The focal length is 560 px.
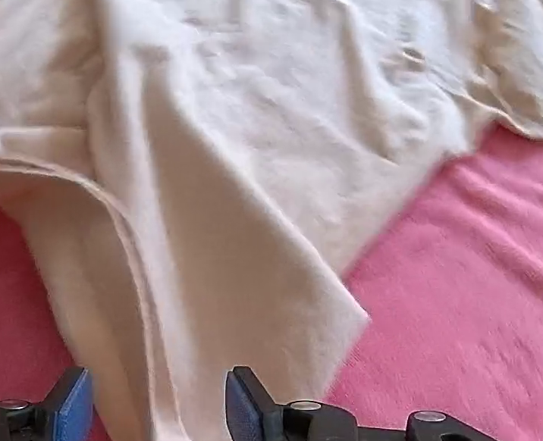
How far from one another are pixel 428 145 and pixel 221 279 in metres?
0.157

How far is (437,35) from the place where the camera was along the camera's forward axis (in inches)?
15.76

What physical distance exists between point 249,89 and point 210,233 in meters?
0.108

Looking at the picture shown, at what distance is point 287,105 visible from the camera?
331 millimetres

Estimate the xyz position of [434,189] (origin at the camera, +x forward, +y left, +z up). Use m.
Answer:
(0.320, -0.095, 0.018)

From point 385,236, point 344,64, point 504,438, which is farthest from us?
point 344,64

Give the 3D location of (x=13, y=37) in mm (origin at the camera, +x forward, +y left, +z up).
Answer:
(329, 163, 122)

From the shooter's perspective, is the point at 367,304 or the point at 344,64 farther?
the point at 344,64

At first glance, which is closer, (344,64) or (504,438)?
(504,438)

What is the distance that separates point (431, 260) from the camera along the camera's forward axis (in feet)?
0.957

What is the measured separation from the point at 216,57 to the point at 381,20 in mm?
140

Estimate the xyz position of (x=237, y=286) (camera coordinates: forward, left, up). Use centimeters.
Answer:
(25.2, 1.5, -2.9)

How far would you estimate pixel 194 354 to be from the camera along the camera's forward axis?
23.8 centimetres

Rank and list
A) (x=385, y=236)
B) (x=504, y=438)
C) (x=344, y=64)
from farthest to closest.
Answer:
(x=344, y=64) → (x=385, y=236) → (x=504, y=438)

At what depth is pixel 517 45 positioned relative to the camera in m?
0.383

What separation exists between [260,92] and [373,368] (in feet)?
0.563

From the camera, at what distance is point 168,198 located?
273 mm

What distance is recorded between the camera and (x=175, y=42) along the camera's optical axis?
1.095 feet

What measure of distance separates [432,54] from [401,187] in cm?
13.4

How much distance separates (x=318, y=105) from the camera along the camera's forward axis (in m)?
0.335

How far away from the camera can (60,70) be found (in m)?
0.319

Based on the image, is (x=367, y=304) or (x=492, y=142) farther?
(x=492, y=142)

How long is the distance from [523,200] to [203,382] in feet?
0.730
